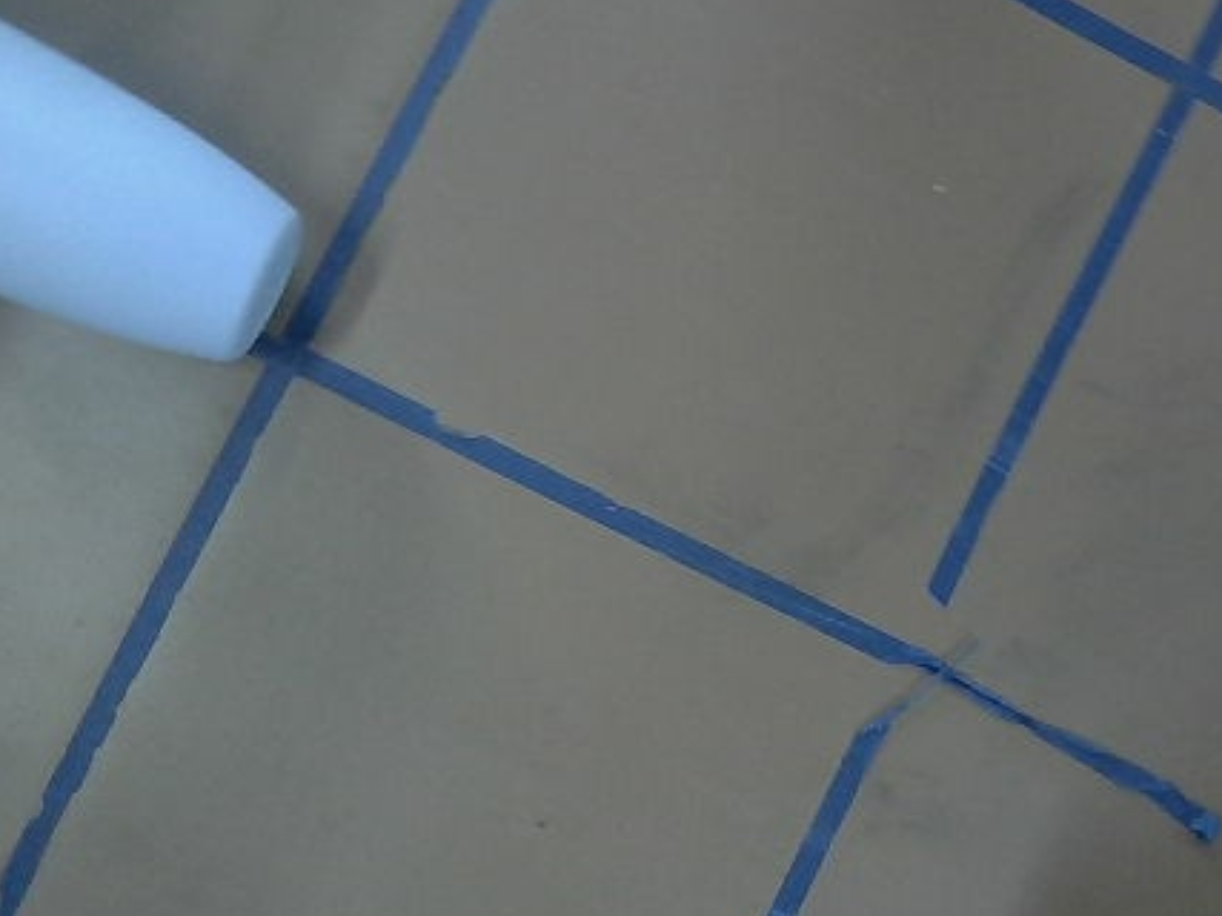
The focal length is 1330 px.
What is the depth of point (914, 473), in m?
0.483
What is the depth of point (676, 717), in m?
0.475
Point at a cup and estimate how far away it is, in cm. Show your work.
Position in the image: (30, 181)
Edge pixels: (35, 307), (138, 102)
Apparent span = sqrt((138 - 35)^2 + (307 - 102)^2) = 229 px
True span: about 6.9 cm
Distance from the camera = focal length * true span / apparent span = 1330 * 6.9 / 229 = 40.1 cm
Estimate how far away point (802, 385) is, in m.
0.478
